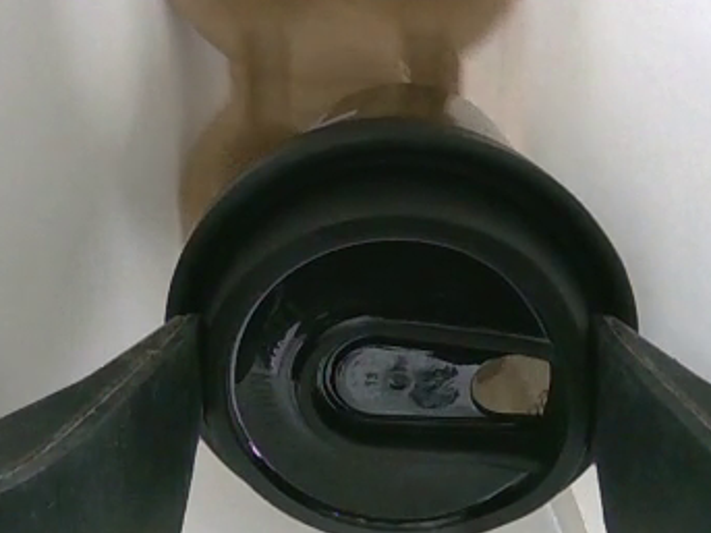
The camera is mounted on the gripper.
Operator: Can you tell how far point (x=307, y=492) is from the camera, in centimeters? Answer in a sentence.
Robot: Point (x=307, y=492) sits about 15.5 centimeters away.
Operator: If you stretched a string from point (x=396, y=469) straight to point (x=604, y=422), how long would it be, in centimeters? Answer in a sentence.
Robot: They're about 4.3 centimeters apart.
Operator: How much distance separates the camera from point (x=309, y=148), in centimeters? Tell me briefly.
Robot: 13.9 centimeters from the camera.
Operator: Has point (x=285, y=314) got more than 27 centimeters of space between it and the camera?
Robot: no
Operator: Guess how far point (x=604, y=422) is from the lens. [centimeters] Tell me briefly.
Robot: Approximately 12.3 centimeters.
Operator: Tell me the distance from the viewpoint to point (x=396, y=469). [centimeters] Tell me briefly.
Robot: Estimated at 15.1 centimeters.
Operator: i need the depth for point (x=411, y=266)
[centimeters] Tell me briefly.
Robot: Maybe 13.7 centimeters.
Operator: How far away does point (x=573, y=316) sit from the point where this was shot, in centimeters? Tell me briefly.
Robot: About 13.4 centimeters.
